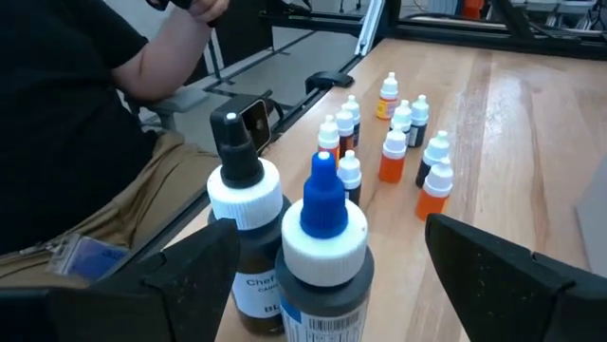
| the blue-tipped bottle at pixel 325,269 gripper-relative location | Left: 0.4 centimeters; down: 0.2 centimeters; back: 2.2 centimeters. |
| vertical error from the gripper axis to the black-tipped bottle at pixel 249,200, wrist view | Up: 0.9 centimeters. |
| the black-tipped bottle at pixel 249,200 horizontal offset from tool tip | Left: 2.9 centimeters. |
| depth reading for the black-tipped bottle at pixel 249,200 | 10.6 centimeters. |
